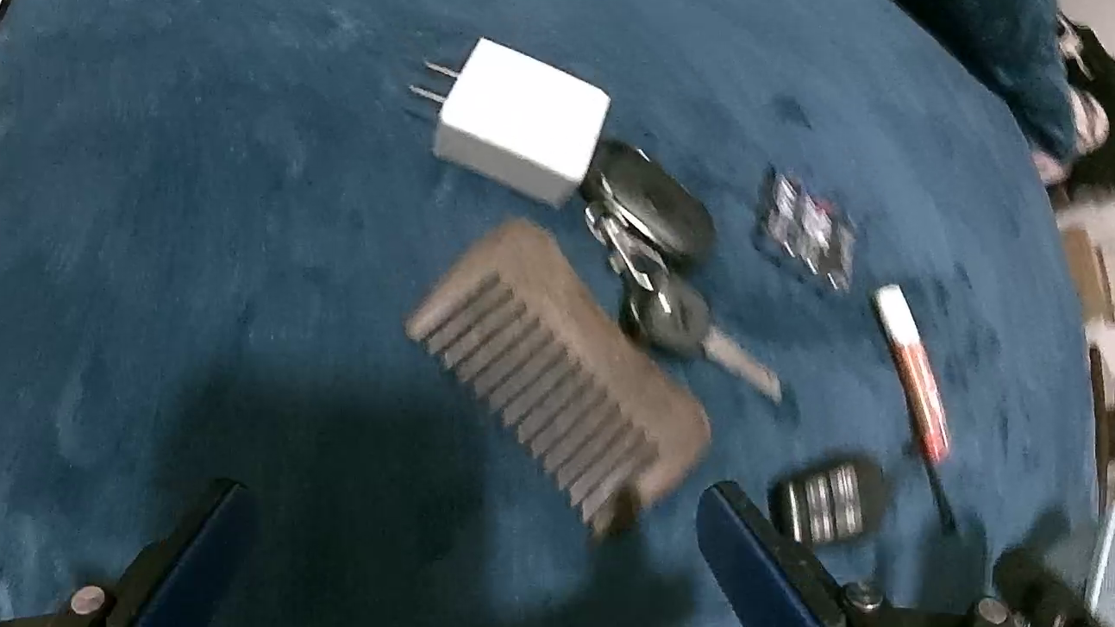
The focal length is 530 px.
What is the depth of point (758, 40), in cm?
24.3
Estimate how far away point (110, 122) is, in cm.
14.5
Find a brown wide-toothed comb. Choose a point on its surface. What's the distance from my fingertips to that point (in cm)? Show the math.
Where the fingertips would meet: at (480, 474), depth ≈ 13.1 cm
Brown wide-toothed comb: at (558, 364), depth ≈ 15.0 cm
Ahead = object depth - fingertip depth = 15.0 - 13.1 = 1.9 cm
Right of the fingertips ≈ 2.2 cm
Down from the fingertips ≈ -2.7 cm
Straight-line distance = √(ahead² + right² + down²) = √(1.9² + 2.2² + (-2.7)²) = 4.0 cm
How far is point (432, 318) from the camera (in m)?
0.147
